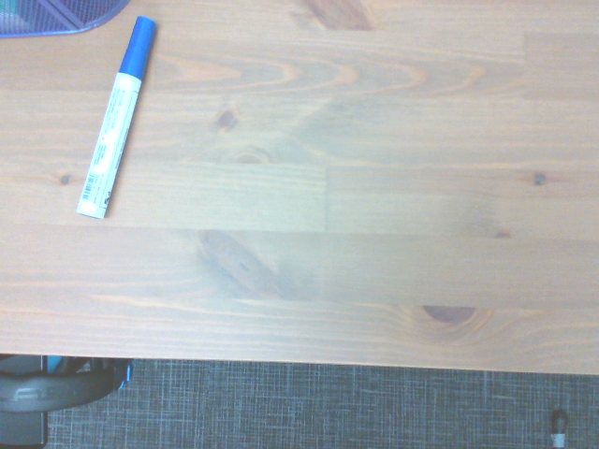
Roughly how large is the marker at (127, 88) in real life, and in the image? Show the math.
Real span ~ 13.8 cm
Edges: (89, 216), (148, 19)
Span in the image = sqrt((148 - 89)**2 + (216 - 19)**2) = 206 px
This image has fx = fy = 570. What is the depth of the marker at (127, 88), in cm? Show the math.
Depth = focal length * real span / span in the image = 570 * 13.8 / 206 = 38.2 cm
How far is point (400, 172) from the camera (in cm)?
38.6
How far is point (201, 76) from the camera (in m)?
0.391
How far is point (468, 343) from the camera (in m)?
0.378
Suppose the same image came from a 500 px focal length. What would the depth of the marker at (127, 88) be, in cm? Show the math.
Depth = focal length * real span / span in the image = 500 * 13.8 / 206 = 33.5 cm
